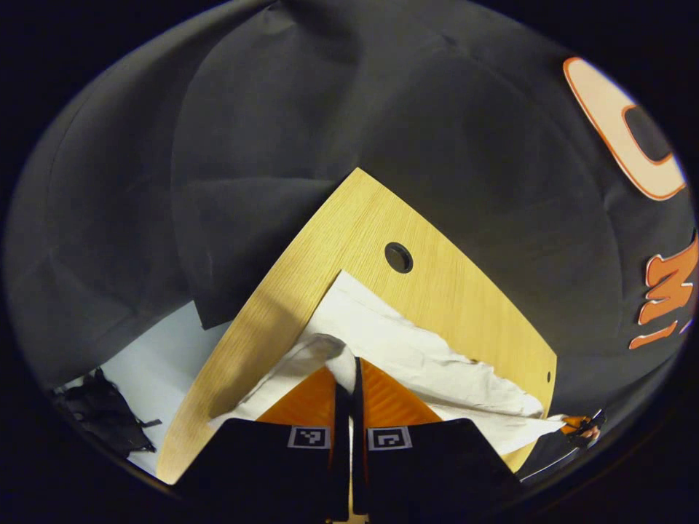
(1) Estimate the camera's range to the spot at (240, 151).
A: 7.2 inches
B: 11.9 inches
C: 4.4 inches
Solution: B
(2) Tell me: the spot at (496, 314) or the spot at (326, 243), which is nearer the camera?
A: the spot at (496, 314)
B: the spot at (326, 243)
Solution: B
(3) The spot at (242, 347) is less than 3 inches from camera, true?
A: No
B: Yes
Solution: A
(4) Please tell me the depth of the spot at (469, 224) as seen from the camera.
A: 16.6 inches
B: 7.6 inches
Solution: A
(5) camera to the spot at (451, 239) distance pls
A: 11.7 inches
B: 7.2 inches
C: 18.9 inches
Solution: C
(6) what depth is the spot at (317, 181) at
A: 28.9 inches
B: 17.5 inches
C: 47.9 inches
Solution: B
(7) What is the Euclidean distance between the spot at (242, 347) and the spot at (496, 314)?
A: 22.2 inches
B: 37.0 inches
Solution: A
